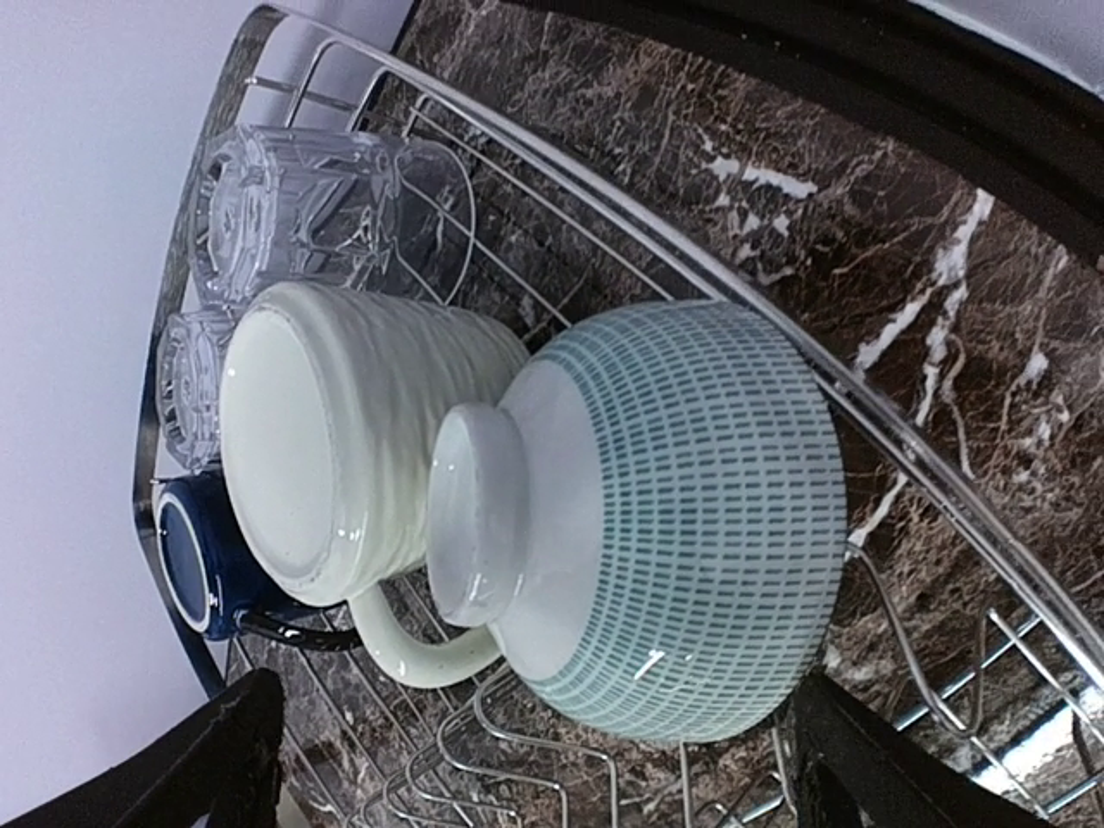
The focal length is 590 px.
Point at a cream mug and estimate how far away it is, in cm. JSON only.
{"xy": [342, 380], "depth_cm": 14.2}
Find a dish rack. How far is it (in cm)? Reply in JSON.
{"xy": [476, 754], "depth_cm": 29.4}
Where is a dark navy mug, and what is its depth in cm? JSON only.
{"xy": [225, 595], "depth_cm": 22.8}
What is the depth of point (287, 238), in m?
0.175
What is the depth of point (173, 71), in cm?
23.5
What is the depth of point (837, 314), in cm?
16.8
